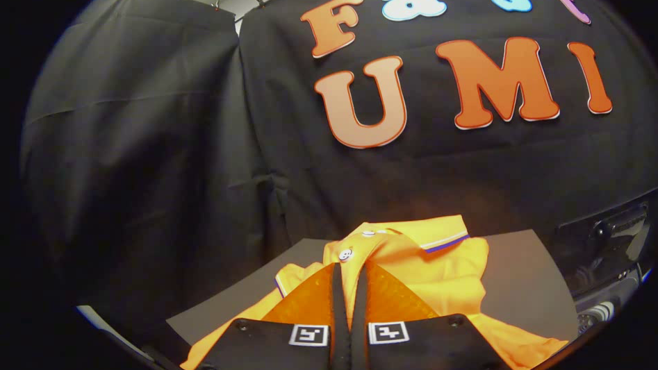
1. camera to the spot at [281, 169] distance pls
about 34.2 inches
2. am i right that the spot at [480, 111] is further from camera than the spot at [281, 9]
(Y/N)
N
3. please estimate depth for the spot at [388, 176]
about 28.5 inches
4. Distance of the spot at [240, 203] from the lens?
about 30.6 inches
5. What depth would a depth sensor at the camera report for the spot at [317, 150]?
about 32.3 inches
6. Estimate the camera's range to the spot at [332, 115].
about 29.6 inches
